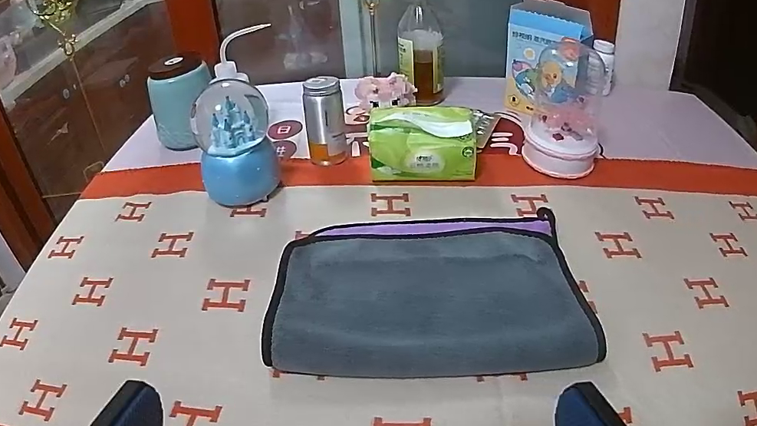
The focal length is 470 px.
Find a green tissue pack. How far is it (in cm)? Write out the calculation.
Position in the image: (422, 143)
Endpoints: (367, 143), (475, 143)
Size in the image = 475 - 367 = 108 px
Real size ≈ 13.2 cm
Distance from the camera = focal length × real size / size in the image = 470 × 13.2 / 108 = 57.4 cm
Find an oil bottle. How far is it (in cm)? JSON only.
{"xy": [420, 44], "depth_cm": 69.4}
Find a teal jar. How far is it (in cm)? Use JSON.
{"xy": [179, 101], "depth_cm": 66.4}
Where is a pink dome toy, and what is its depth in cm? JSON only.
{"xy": [564, 109], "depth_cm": 54.3}
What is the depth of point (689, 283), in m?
0.43
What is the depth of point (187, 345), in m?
0.43
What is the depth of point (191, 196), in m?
0.61
